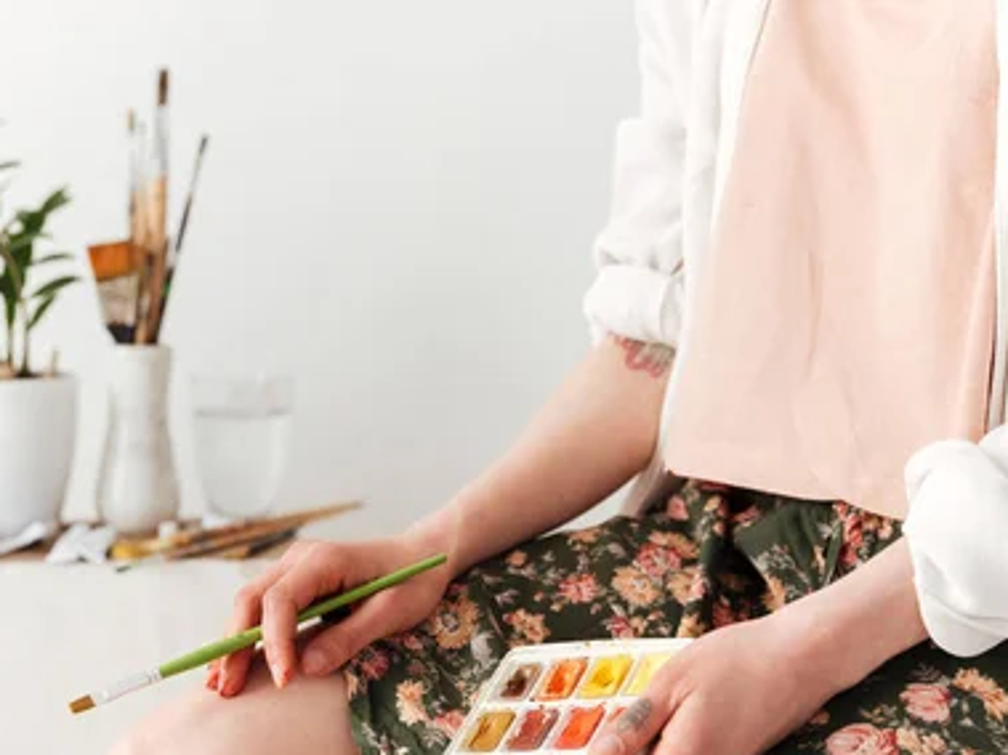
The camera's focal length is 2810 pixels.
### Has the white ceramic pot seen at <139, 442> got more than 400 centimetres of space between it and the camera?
nope

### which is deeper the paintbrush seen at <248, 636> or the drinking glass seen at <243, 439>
the drinking glass

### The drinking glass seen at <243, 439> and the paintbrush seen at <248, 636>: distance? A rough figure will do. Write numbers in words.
forty-three centimetres

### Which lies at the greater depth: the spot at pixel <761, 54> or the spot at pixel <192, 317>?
the spot at pixel <192, 317>

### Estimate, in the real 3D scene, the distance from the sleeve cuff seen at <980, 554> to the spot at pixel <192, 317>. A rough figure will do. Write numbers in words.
eighty-six centimetres

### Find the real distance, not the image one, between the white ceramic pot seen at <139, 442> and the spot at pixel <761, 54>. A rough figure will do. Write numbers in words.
fifty-four centimetres

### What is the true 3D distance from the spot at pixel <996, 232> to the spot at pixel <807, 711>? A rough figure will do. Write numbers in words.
twenty-five centimetres

